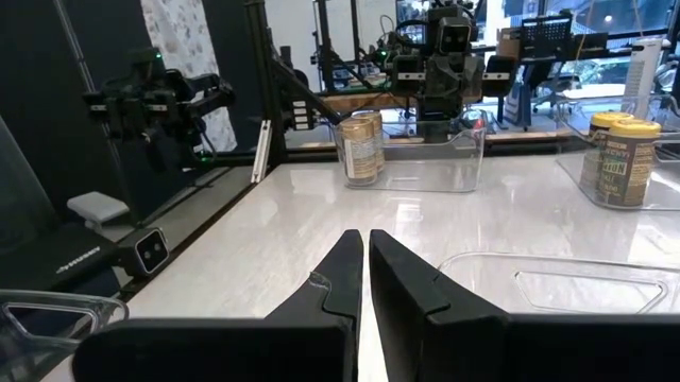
Prompt: If the tan-lidded spice jar located at (357, 136) is nudged a bit to the right in the camera view, does the horizontal gap between it and the olive-labelled jar located at (633, 133) shrink? Format: JSON
Response: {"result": "yes"}

Prompt: If a person described the tan-lidded spice jar located at (357, 136) as being to the left of the olive-labelled jar located at (633, 133) here, did they make an error? Format: JSON
Response: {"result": "no"}

